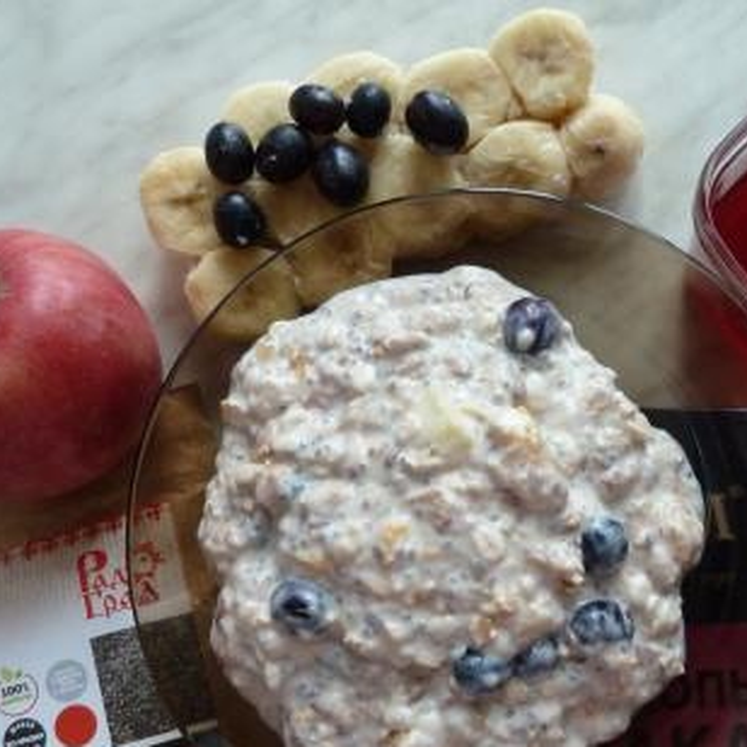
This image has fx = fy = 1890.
Range to the red apple @ 10,363? Reply in plain English.
It's about 49.0 centimeters away.

Camera-to-banana slice @ 419,216 range? Reply in plain English.
It's about 50.0 centimeters away.

Straight-line distance, the red apple @ 10,363 to the transparent glass dish @ 617,329? Reply in plain English.
Estimated: 15.9 centimeters.

In terms of depth, which comes first from the camera: the surface at 305,1 or the surface at 612,537? Reply in plain English.
The surface at 612,537, by the look of it.

